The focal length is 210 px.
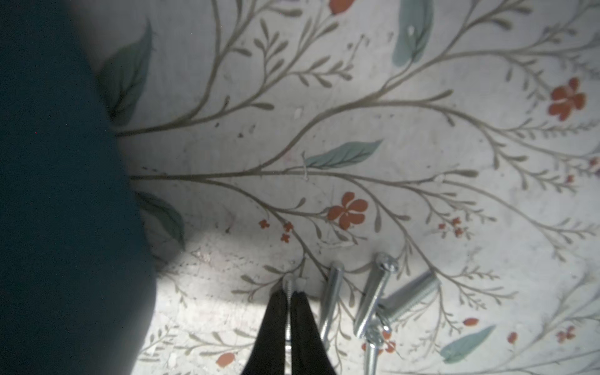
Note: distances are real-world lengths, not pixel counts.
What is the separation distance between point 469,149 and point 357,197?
0.047 meters

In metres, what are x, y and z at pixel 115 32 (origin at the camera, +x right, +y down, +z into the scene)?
(-0.054, -0.043, 0.064)

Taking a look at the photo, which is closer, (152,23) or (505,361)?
(152,23)

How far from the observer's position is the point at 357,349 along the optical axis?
112 mm

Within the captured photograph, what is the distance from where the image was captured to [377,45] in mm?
70

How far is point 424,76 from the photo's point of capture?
0.074 meters

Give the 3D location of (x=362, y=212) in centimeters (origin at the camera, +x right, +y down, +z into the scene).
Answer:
(2.9, 1.1, 8.8)

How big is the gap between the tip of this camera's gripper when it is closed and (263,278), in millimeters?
17

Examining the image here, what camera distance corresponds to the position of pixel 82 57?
0.210 feet

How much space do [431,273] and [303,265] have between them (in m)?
0.062

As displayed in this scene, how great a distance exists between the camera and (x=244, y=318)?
0.100m

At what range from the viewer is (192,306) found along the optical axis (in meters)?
0.096

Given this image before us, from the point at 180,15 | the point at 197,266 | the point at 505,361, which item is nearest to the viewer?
the point at 180,15

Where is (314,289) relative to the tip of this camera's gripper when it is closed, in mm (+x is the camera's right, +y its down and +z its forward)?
(10, -5, 3)

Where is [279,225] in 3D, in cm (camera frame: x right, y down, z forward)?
(-0.5, 1.6, 8.7)

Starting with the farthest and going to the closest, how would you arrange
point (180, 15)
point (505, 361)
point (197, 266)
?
point (505, 361), point (197, 266), point (180, 15)

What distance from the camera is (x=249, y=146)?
77mm

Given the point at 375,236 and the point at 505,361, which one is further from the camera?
the point at 505,361

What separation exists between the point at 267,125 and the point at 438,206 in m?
0.078

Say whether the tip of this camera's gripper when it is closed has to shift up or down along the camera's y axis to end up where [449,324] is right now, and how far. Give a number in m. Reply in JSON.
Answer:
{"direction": "down", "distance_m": 0.019}

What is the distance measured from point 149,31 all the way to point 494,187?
0.457ft

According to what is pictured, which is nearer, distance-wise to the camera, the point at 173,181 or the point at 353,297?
the point at 173,181

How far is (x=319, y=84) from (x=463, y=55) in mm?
51

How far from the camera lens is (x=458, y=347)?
117 mm

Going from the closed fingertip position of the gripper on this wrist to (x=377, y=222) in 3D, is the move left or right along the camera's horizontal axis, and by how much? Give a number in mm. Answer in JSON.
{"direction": "right", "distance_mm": 36}

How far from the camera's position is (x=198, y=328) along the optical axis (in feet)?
0.329

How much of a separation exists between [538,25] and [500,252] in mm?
86
